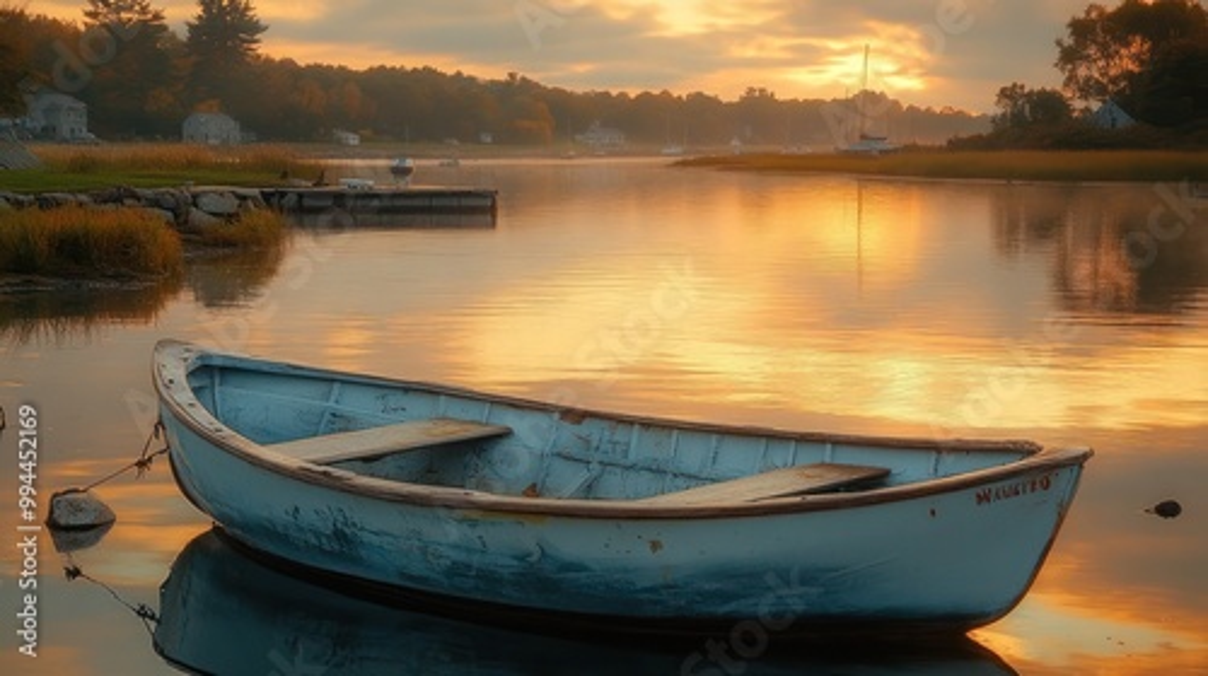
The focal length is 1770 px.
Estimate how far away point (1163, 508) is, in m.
12.75
